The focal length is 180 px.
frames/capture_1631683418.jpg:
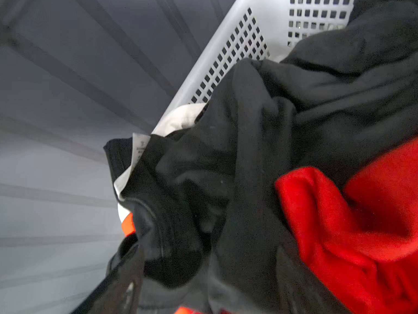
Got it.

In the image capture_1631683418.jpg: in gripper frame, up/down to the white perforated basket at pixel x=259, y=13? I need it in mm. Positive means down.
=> -129
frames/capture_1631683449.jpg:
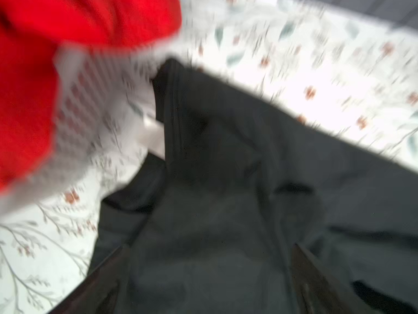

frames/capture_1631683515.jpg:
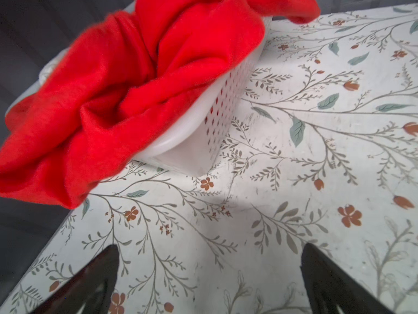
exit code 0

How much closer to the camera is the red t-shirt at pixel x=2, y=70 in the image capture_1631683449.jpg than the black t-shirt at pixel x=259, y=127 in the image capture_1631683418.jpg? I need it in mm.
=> 44
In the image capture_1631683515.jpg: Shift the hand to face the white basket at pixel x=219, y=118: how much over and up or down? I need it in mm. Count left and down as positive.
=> (-12, -33)
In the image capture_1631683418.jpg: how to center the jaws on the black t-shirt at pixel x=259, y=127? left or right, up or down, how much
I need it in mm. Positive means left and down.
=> (-35, -45)
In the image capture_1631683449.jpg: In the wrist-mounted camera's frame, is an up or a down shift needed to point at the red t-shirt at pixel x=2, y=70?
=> up
